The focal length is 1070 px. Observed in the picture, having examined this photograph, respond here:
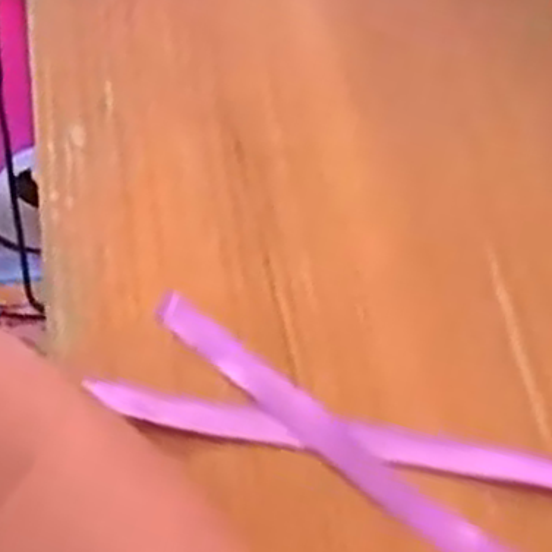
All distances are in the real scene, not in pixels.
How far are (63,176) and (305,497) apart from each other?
0.441 feet

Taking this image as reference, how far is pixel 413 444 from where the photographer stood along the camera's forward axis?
0.311 metres

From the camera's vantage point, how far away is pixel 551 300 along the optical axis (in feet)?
1.102

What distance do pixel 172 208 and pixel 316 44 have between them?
89 mm

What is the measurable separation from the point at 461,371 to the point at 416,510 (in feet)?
0.152

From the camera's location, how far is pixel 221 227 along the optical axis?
348 millimetres

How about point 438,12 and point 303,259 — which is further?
point 438,12

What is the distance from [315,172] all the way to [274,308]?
52 millimetres

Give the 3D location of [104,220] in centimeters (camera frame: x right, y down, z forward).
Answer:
(-5.6, -1.8, 35.1)

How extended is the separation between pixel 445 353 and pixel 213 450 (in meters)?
0.077

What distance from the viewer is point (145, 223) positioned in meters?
0.351

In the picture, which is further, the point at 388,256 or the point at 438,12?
the point at 438,12

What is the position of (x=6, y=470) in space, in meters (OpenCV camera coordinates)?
(-0.061, 0.044, 0.248)

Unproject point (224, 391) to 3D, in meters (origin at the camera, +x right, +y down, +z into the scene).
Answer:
(-0.015, 0.034, 0.320)

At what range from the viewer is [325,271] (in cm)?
33.9

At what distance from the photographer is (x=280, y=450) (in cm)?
31.1

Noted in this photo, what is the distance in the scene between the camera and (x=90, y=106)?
0.373 meters

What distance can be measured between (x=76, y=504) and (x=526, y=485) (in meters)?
0.130

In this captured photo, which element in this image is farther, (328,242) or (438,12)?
(438,12)

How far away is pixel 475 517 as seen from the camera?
30.3cm

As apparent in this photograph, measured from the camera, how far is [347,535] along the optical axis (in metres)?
0.305
